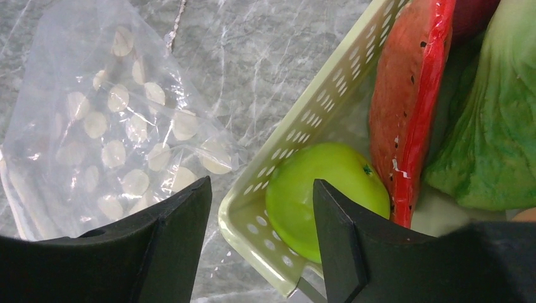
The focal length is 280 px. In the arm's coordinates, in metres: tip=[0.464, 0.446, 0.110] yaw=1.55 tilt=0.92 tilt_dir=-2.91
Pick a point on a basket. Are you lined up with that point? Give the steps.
Basket: at (341, 110)
Going straight down, the gripper lands at: (276, 180)
Gap right in the picture: about 0.035 m
Gap up in the picture: about 0.052 m
Picture right, in the arm's axes = (cos(yaw), sin(yaw)) = (cos(1.55), sin(1.55)) = (0.021, 1.000)
Picture up, in the arm's axes = (-sin(yaw), cos(yaw)) = (-1.000, 0.021)
Move = gap right * picture right + gap up * picture up = 0.035 * (0.021, 1.000) + 0.052 * (-1.000, 0.021) = (-0.051, 0.036) m
Goal = tip + move = (0.464, 0.446) + (-0.051, 0.036) = (0.413, 0.482) m
Length of the move = sqrt((-0.051)^2 + 0.036^2) = 0.062 m
Lined up (within 0.02 m)? 0.062 >= 0.02, so no
